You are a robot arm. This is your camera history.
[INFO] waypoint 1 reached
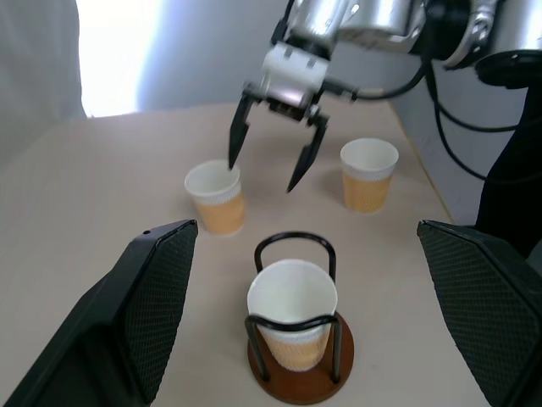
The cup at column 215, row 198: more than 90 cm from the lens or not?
Nope
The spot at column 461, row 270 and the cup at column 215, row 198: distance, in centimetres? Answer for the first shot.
33.1
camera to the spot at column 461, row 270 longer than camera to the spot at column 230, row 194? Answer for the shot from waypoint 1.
Nope
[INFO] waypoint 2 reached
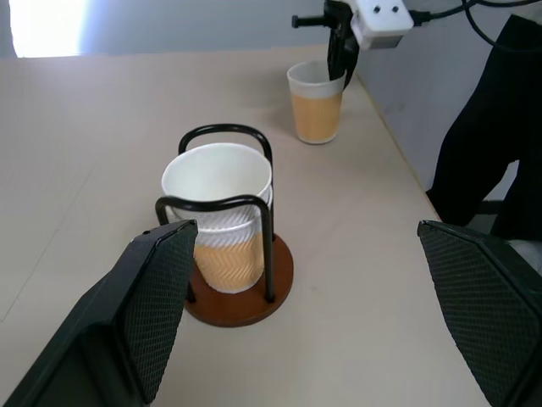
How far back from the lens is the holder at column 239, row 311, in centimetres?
25.8
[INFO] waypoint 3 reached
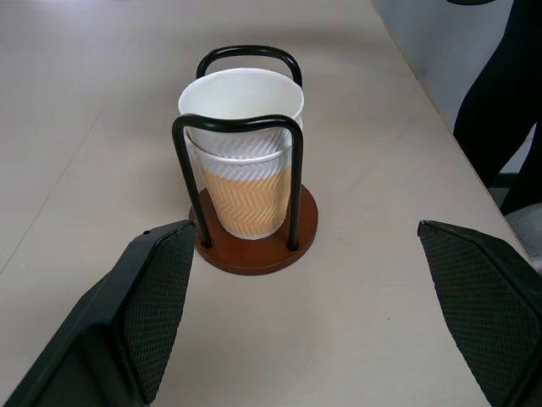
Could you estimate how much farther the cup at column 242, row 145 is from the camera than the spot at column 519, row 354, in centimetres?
11.3
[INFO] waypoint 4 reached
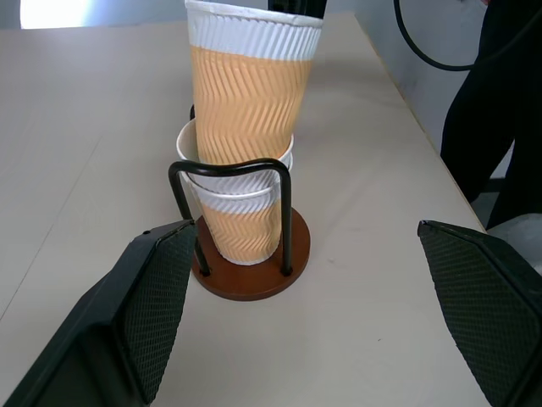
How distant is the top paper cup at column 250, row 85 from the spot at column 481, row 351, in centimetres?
13.9
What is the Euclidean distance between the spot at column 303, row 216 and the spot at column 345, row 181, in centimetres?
6.3
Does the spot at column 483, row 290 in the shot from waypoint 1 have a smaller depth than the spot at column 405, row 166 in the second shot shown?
Yep
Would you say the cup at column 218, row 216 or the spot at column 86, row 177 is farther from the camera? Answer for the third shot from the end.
spot at column 86, row 177
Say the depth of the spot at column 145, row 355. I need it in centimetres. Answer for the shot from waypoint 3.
6.8
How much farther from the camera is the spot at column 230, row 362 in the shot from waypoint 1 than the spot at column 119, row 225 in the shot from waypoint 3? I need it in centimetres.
4.8
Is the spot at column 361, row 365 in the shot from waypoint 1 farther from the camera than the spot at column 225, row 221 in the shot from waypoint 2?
Yep
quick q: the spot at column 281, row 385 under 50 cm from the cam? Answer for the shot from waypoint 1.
Yep
